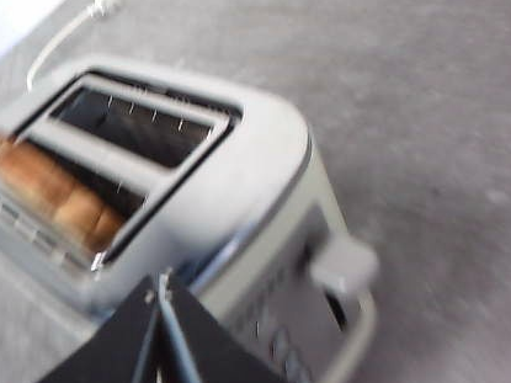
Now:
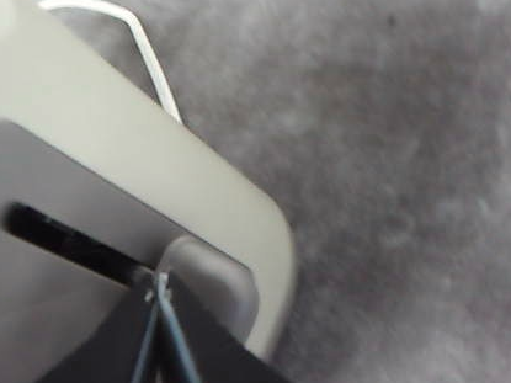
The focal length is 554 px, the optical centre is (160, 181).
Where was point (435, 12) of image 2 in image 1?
[463, 194]
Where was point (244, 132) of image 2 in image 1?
hidden
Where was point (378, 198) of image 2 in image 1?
[421, 292]
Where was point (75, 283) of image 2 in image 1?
[314, 286]
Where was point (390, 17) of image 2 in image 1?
[435, 189]
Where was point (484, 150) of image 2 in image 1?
[485, 277]
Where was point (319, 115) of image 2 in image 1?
[385, 235]
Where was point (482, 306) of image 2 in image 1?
[476, 358]
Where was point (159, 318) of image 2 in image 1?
on the gripper
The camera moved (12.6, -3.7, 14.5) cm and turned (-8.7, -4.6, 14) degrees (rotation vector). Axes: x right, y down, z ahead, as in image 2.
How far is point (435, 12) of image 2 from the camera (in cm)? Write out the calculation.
In image 1: (463, 194)
Lens distortion: small
Corrected for the turn = (463, 194) rotated by (8.7, 4.6, -14) degrees = (513, 24)
Parallax in x = 513 - 435 = 78 px
Pixels from centre = 513 - 160 = 353 px
Depth = (focal length * move right - pixels from centre * move ahead) / parallax = (554 * 12.6 - 353 * 14.5) / 78 = (6980.4 - 5118.5) / 78 = 1861.9 / 78 = 23.9 cm
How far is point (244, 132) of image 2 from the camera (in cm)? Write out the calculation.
In image 1: hidden, so can't triangulate
Depth ~ 27.9 cm
